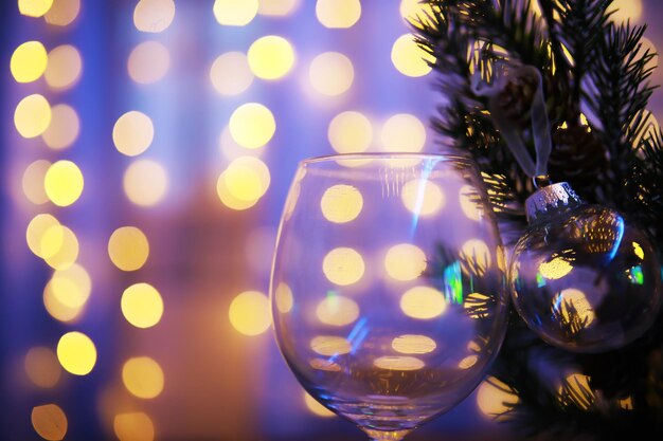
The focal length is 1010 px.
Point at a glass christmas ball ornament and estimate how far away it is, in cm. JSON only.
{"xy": [583, 274], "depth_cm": 42.1}
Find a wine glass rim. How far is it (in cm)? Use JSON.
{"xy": [384, 158], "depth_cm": 39.4}
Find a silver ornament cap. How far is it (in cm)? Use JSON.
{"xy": [551, 200], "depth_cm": 43.8}
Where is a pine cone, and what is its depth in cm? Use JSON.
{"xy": [577, 159], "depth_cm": 47.1}
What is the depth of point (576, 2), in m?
0.494
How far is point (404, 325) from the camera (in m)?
0.392
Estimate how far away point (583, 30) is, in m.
0.494
